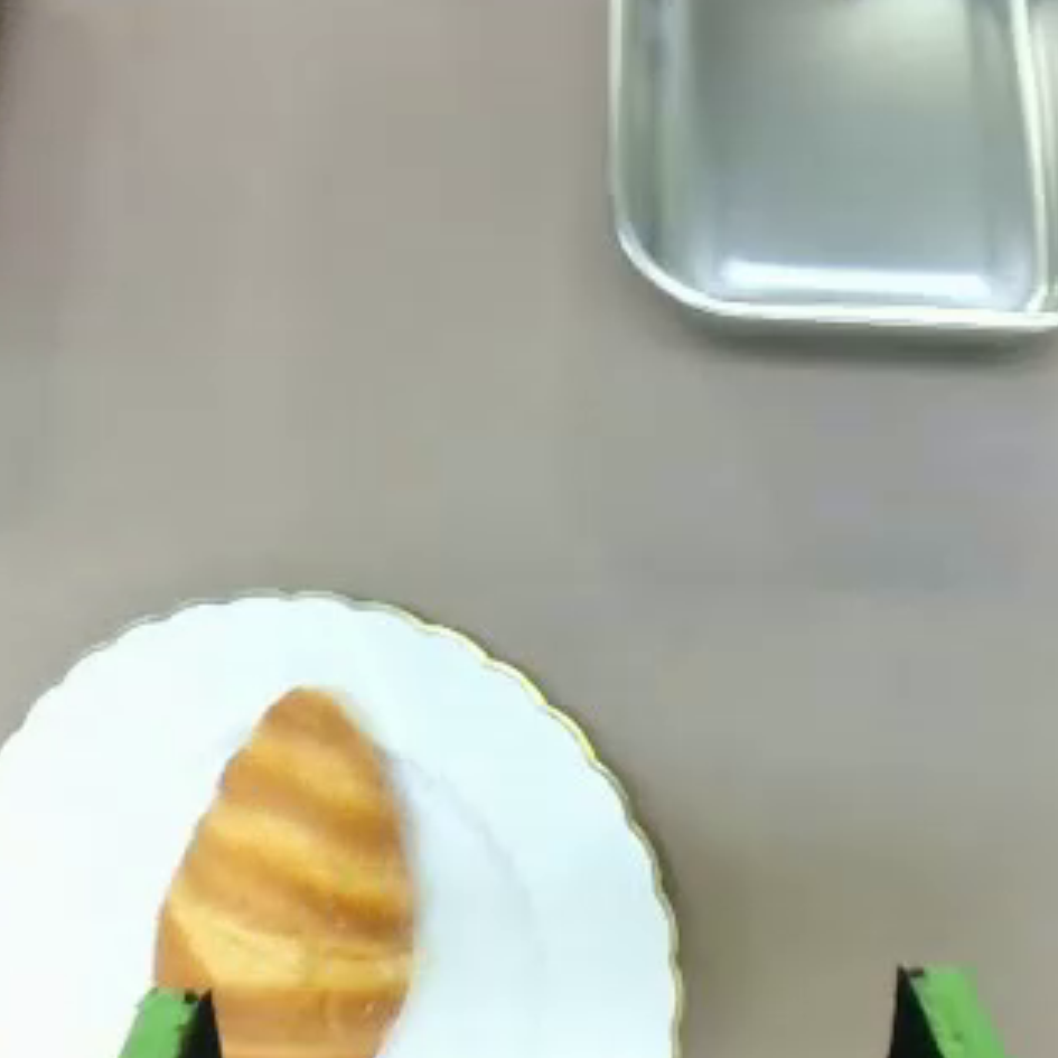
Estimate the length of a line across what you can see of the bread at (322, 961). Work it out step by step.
Actual size ~ 6.9 cm
Edge pixels: (173, 888), (405, 1003)
Size in the image = sqrt((405 - 173)**2 + (1003 - 888)**2) = 259 px
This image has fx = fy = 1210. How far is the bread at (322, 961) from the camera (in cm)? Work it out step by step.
Depth = focal length * actual size / size in the image = 1210 * 6.9 / 259 = 32.2 cm
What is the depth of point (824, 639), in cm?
31.6
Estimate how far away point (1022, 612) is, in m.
0.306
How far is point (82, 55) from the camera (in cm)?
35.2
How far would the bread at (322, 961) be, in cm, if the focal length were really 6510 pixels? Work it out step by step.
Depth = focal length * actual size / size in the image = 6510 * 6.9 / 259 = 173.4 cm
